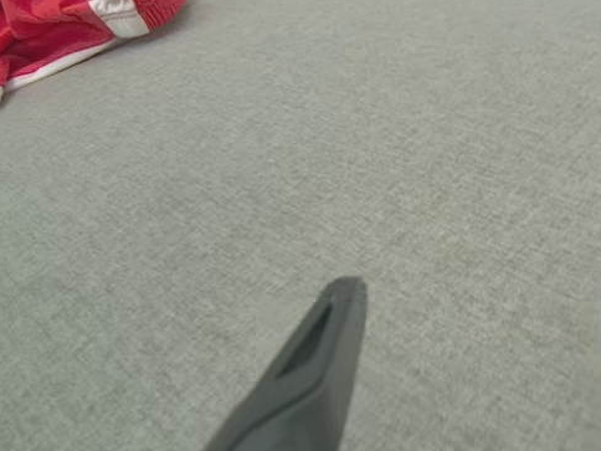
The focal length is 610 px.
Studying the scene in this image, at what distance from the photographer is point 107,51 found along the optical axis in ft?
1.386

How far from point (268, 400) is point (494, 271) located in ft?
0.285

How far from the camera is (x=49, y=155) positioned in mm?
307

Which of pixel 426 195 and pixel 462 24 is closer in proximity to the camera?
pixel 426 195

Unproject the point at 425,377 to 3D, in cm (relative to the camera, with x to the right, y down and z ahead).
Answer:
(2.7, 3.4, 13.4)

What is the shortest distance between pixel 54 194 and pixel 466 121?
16.3cm

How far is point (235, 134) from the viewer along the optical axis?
0.263 meters

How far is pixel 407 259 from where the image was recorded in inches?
6.55

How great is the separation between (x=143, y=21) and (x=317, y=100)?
17.3 centimetres

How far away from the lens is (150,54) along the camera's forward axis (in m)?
0.389

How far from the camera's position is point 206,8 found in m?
0.451

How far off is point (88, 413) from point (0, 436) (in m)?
0.025

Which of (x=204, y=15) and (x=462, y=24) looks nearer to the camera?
(x=462, y=24)

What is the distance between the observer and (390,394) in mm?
134

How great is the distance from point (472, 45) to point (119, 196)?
16.0cm

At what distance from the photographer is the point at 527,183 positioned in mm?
175

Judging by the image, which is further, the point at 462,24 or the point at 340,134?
the point at 462,24

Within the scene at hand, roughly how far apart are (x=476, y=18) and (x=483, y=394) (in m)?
0.233

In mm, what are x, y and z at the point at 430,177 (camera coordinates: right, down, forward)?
(41, -16, 194)

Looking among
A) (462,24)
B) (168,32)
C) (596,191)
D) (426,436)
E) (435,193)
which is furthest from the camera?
(168,32)

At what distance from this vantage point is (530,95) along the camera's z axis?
21.7cm

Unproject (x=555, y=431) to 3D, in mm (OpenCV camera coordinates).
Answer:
(49, 41, 110)

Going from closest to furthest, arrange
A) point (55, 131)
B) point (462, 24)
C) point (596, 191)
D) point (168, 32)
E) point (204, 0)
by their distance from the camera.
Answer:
point (596, 191) < point (462, 24) < point (55, 131) < point (168, 32) < point (204, 0)
